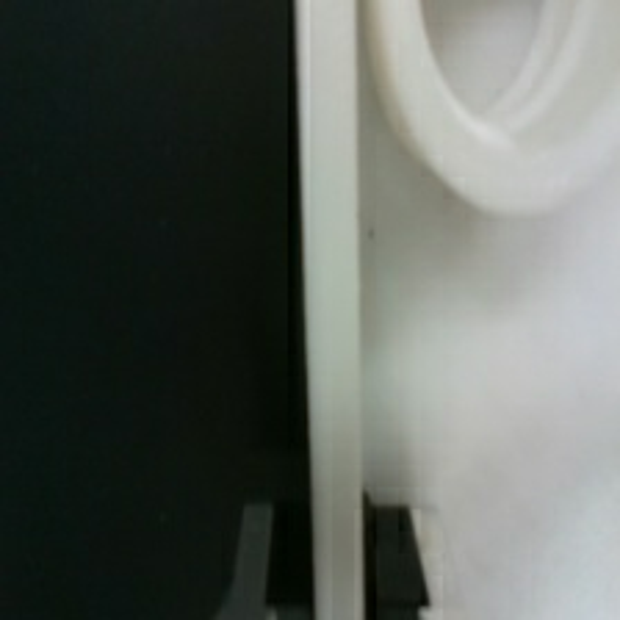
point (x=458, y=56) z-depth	73 millimeters
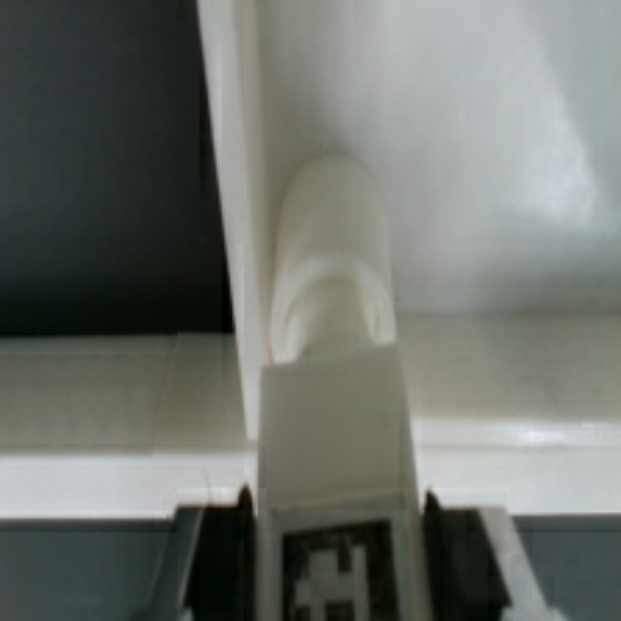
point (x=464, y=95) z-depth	116 millimeters
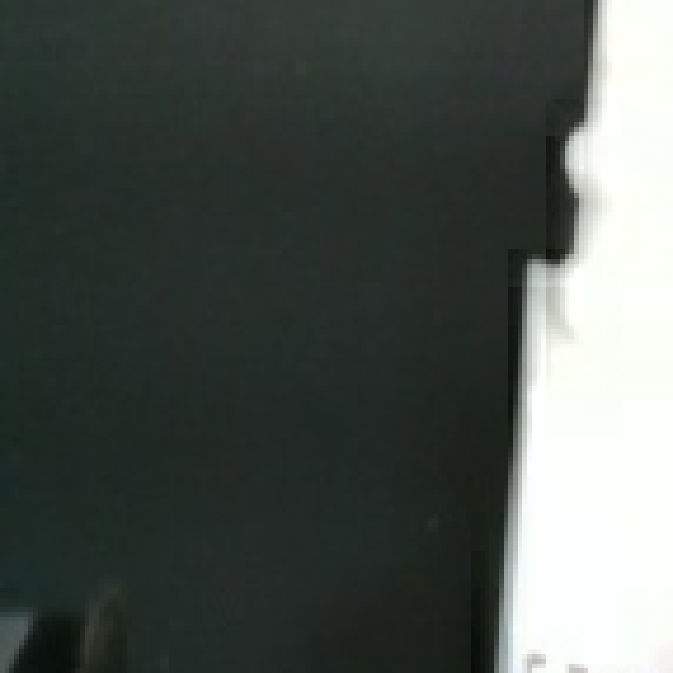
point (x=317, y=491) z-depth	128 millimeters
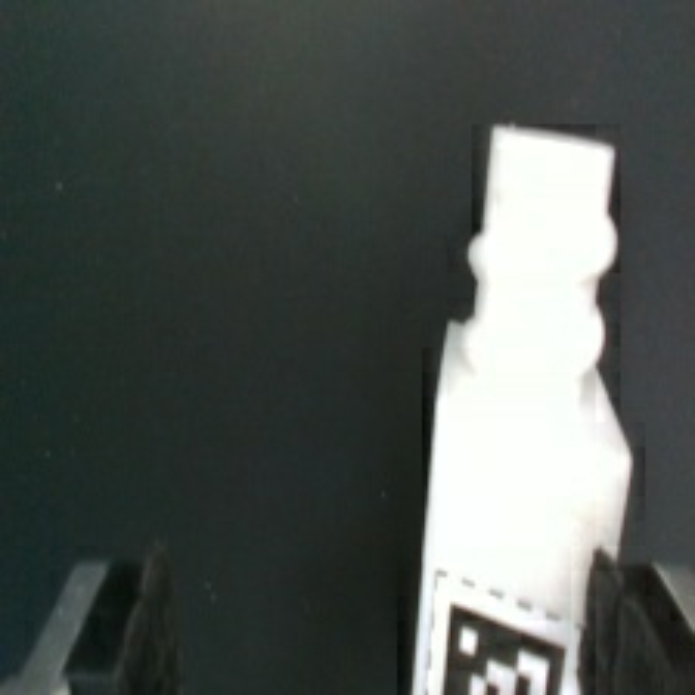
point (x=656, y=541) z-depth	108 millimeters
